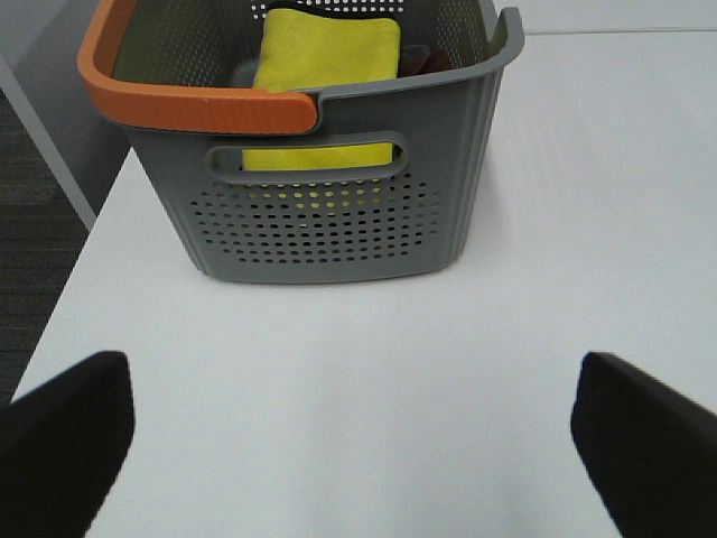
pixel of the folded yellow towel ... (326, 50)
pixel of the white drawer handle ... can't see any white drawer handle
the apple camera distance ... no apple visible
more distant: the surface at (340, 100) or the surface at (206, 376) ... the surface at (206, 376)
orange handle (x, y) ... (192, 107)
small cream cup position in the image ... no small cream cup in view
